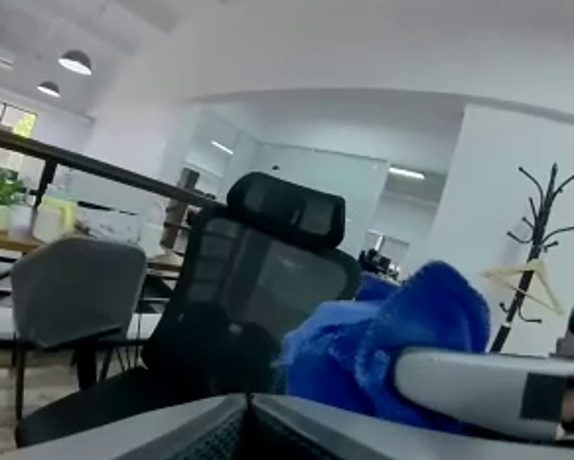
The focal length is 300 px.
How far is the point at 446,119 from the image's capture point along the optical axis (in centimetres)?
348.2

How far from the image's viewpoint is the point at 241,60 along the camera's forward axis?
3.023 m

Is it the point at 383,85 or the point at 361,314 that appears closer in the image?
the point at 361,314

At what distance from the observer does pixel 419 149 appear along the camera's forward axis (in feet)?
12.122

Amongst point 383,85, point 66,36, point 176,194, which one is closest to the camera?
point 176,194

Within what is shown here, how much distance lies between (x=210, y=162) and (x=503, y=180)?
435.0cm

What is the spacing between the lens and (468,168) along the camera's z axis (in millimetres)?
1655

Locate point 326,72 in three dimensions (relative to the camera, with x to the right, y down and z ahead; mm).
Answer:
(345, -1300, 2338)

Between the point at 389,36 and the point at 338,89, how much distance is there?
1.862 ft

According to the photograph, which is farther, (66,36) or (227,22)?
(66,36)

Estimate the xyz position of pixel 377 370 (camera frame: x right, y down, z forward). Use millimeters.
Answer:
(45, 67, 134)

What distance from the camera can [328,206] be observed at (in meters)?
0.854

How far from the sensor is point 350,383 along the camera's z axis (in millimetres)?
139

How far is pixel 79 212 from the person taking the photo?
1162 millimetres

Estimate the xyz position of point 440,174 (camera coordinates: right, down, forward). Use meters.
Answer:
(1.911, -0.694, 3.554)

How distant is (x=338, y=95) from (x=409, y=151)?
5.889ft

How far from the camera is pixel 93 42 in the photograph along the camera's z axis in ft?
13.816

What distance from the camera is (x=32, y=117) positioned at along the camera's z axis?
4.809m

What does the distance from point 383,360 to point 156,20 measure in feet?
17.667

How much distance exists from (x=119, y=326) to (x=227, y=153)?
187.25 inches

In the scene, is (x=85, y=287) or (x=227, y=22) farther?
(x=227, y=22)

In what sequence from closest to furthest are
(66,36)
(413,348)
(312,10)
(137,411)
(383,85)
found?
1. (413,348)
2. (137,411)
3. (383,85)
4. (312,10)
5. (66,36)

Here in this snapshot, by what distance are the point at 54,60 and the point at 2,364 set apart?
6154mm
